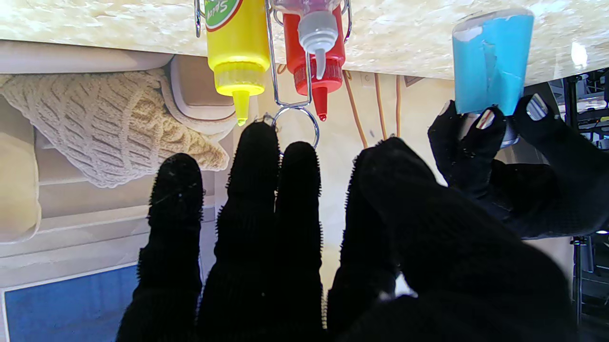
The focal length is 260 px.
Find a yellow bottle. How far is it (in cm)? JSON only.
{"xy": [235, 17], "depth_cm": 17.5}
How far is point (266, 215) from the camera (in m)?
0.090
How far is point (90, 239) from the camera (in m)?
0.329
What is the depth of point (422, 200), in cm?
6.4
